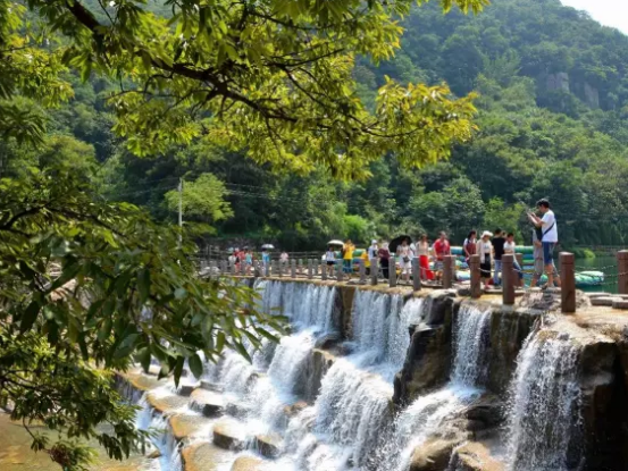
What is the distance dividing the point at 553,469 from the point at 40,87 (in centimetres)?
732

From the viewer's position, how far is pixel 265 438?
1432cm

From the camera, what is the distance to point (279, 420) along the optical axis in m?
15.8

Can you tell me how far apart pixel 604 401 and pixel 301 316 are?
1549cm

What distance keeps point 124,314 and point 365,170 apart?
2946mm

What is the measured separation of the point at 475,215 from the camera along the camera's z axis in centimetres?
6267

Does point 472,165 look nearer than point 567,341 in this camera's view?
No

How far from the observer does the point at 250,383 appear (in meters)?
19.2

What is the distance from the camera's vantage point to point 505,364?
10787 millimetres

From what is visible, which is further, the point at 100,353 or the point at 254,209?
the point at 254,209

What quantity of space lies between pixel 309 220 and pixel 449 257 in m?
34.1

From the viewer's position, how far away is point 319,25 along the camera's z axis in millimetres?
3768

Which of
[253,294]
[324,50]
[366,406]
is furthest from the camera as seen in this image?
[366,406]

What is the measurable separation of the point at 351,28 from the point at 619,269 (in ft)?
22.0

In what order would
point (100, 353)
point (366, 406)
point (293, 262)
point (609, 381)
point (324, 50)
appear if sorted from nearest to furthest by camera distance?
point (100, 353) → point (324, 50) → point (609, 381) → point (366, 406) → point (293, 262)

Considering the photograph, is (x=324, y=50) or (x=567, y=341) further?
(x=567, y=341)

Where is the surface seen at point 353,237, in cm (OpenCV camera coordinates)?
(323, 18, 5430)

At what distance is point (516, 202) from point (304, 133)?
6943 centimetres

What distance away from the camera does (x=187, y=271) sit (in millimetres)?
2876

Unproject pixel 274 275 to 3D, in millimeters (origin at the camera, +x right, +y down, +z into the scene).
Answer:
(-1724, 1726, 29047)

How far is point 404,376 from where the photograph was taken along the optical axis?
12.3 metres

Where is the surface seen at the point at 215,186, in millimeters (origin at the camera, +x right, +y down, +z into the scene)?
(-6344, -3138, 43046)

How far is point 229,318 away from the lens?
2.47 m
